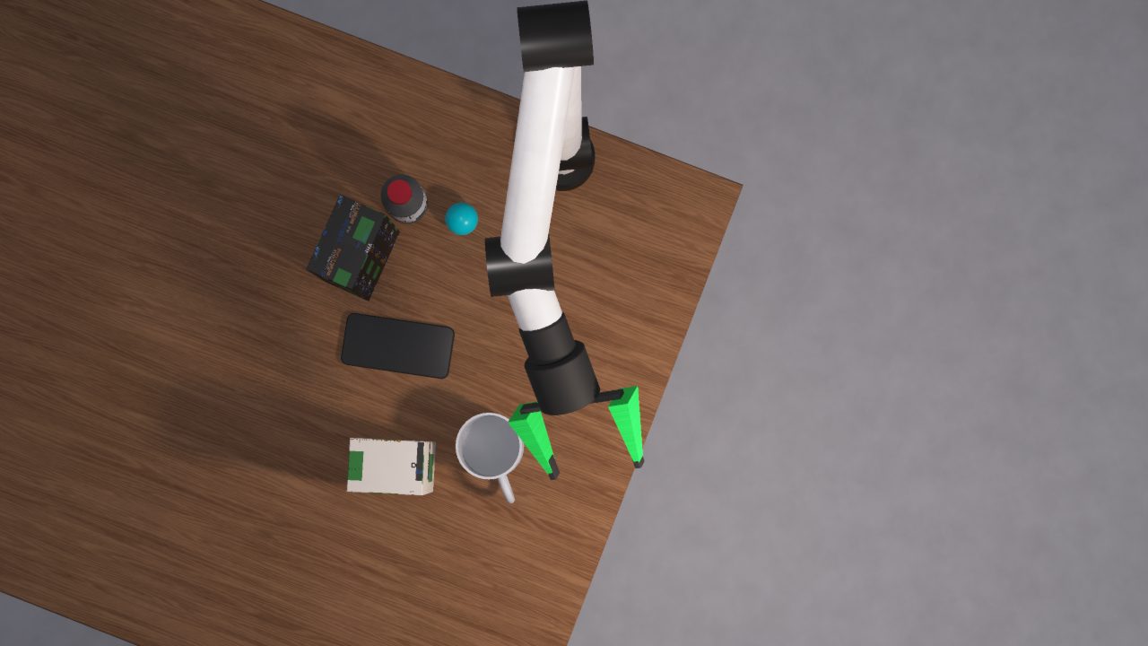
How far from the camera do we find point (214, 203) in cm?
236.5

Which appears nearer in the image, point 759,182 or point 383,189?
point 383,189

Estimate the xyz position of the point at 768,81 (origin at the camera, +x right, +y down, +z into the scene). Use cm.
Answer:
(34.2, -42.6, 315.2)

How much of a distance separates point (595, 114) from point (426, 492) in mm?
1106

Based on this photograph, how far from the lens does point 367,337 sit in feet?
7.69

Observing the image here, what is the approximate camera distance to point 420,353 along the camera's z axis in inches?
92.24

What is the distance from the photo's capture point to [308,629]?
232.7cm

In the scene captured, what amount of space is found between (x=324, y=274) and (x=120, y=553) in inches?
19.08

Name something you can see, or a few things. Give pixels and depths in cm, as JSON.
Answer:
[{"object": "ball", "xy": [461, 218], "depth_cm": 232.0}]

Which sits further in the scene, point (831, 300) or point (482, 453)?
point (831, 300)

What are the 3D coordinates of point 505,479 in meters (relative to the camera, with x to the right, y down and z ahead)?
(-0.087, 0.198, 2.266)

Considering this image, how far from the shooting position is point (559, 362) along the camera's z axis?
1.98 m

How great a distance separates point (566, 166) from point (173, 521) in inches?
27.33

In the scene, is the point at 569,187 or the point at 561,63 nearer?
the point at 561,63

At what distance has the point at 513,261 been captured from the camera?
6.335ft

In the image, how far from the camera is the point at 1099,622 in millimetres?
3088

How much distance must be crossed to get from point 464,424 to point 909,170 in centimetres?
121.2

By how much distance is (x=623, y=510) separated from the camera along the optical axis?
10.176 ft
